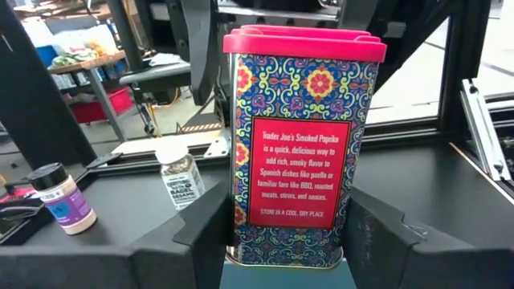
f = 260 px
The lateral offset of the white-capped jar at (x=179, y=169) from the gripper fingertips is twelve centimetres left.
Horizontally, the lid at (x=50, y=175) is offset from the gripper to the left.
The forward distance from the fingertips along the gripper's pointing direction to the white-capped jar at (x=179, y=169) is twenty-four centimetres.
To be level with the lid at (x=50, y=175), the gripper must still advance twenty-four centimetres.
